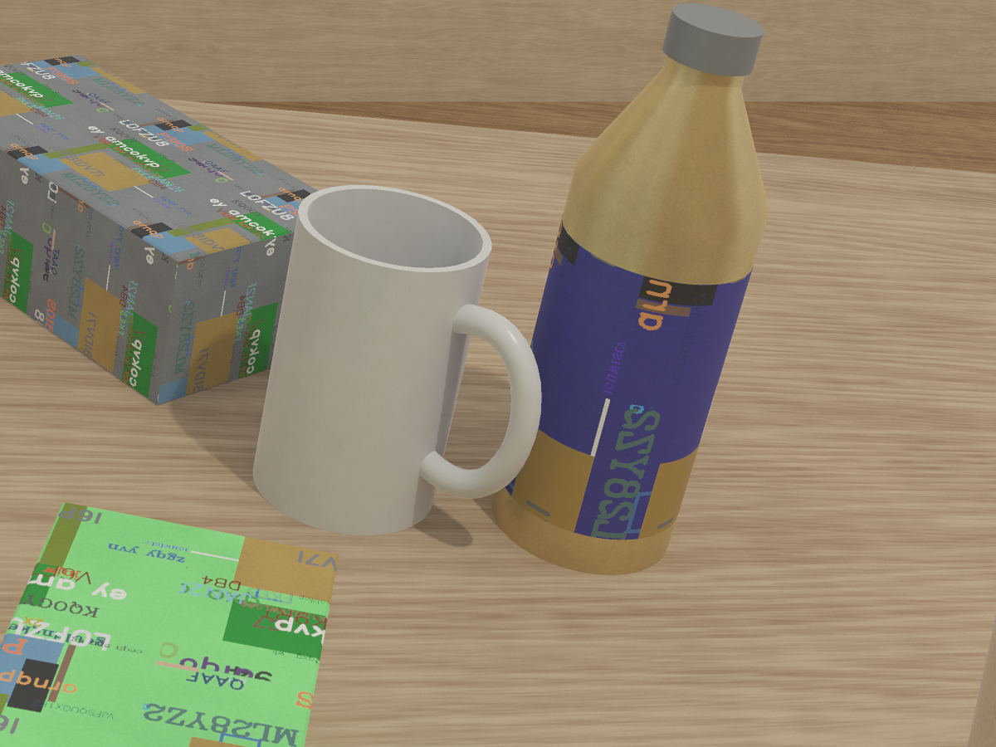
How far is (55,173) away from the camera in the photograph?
708 mm

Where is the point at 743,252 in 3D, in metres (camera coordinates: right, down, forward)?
(0.079, -0.039, 0.611)

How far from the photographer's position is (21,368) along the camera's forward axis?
69.8 cm

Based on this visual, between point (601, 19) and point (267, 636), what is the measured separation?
10.434ft

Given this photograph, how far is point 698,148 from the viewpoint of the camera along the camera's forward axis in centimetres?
59.6

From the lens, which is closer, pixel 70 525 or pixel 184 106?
pixel 70 525

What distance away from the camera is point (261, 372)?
0.733 metres

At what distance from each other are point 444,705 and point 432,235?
17.1 centimetres

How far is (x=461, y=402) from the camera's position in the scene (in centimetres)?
74.6

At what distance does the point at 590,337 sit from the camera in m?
0.620

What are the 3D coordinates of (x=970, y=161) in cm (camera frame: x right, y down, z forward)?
(95.6, -42.9, 381.3)

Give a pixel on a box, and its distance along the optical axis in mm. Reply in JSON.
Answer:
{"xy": [139, 230], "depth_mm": 681}

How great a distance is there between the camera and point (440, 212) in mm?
654

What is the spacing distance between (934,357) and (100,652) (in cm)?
52.8

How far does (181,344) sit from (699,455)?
0.209m

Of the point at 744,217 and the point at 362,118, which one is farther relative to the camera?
the point at 362,118

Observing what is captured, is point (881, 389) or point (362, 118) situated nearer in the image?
point (881, 389)

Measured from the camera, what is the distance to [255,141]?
0.936 m
